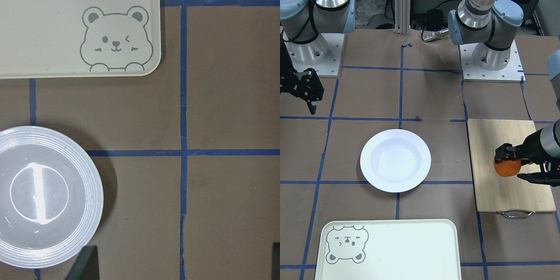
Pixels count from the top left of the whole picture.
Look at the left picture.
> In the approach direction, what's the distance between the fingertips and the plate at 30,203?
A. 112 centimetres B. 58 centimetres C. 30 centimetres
C
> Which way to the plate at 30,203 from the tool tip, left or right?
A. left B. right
A
